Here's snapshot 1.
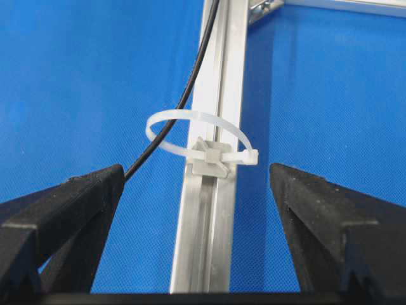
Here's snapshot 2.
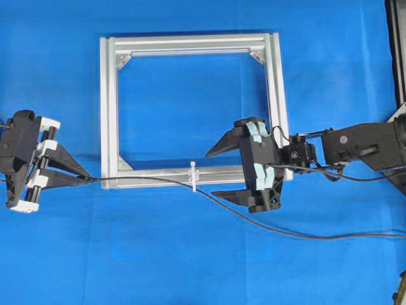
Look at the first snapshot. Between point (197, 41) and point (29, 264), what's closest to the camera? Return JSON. {"answer": "point (29, 264)"}
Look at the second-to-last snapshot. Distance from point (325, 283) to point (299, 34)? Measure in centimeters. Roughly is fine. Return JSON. {"answer_cm": 23}
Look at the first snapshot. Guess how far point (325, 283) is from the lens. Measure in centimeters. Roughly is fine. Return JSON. {"answer_cm": 11}
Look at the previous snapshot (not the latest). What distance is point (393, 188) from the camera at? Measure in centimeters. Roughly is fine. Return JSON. {"answer_cm": 26}
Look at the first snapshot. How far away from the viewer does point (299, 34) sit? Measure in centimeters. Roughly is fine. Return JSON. {"answer_cm": 30}
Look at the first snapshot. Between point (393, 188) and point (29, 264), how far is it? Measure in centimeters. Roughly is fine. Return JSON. {"answer_cm": 23}
